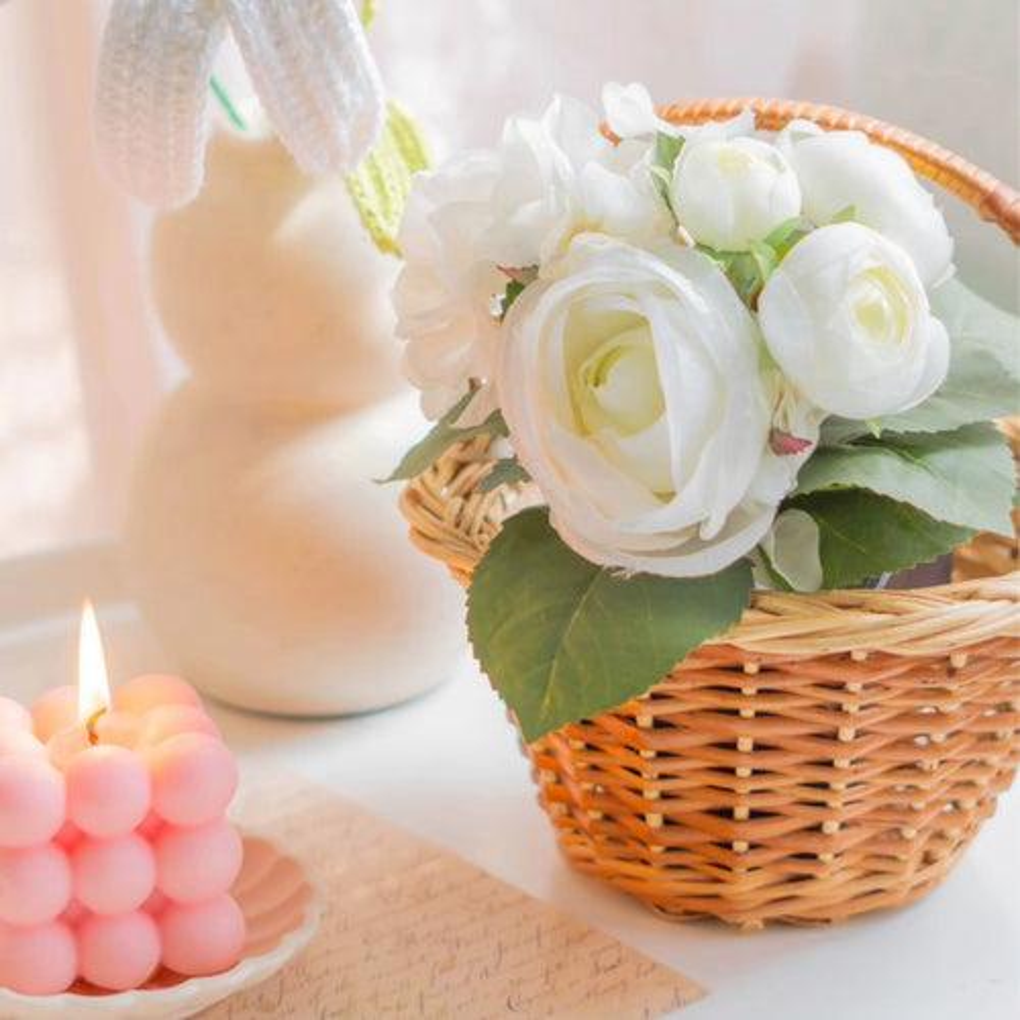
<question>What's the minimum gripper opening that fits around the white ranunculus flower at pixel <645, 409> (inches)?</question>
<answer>Approximately 2.3 inches.</answer>
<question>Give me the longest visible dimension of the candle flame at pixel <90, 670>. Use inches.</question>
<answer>Maybe 1.1 inches.</answer>
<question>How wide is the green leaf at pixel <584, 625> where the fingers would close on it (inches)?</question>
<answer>2.4 inches or so.</answer>
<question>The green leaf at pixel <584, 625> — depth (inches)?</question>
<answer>The camera is 24.6 inches from the green leaf at pixel <584, 625>.</answer>
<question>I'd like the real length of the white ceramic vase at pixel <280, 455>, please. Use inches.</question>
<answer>I'd say 6.5 inches.</answer>
